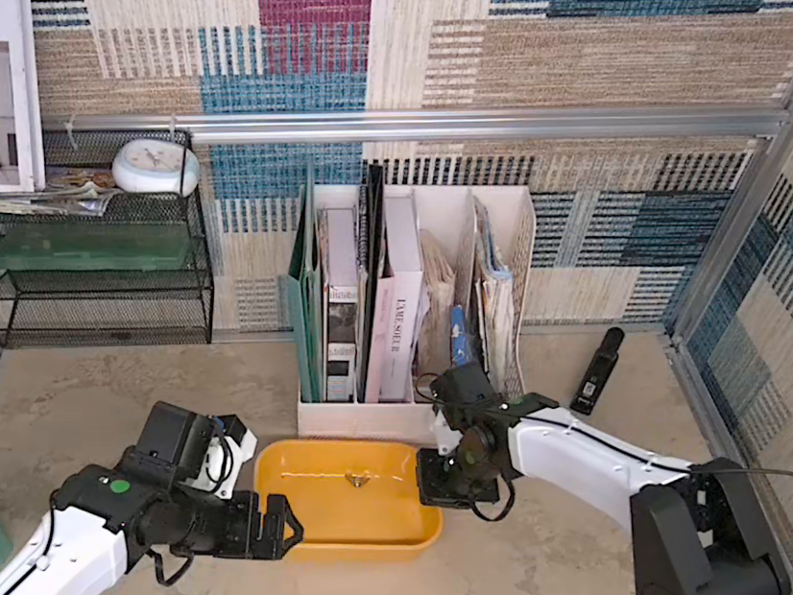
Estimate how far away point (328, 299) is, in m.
0.943
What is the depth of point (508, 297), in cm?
96.7
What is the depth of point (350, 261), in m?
0.963
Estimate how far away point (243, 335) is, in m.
1.263
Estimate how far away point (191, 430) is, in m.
0.658
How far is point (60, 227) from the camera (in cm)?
109.2
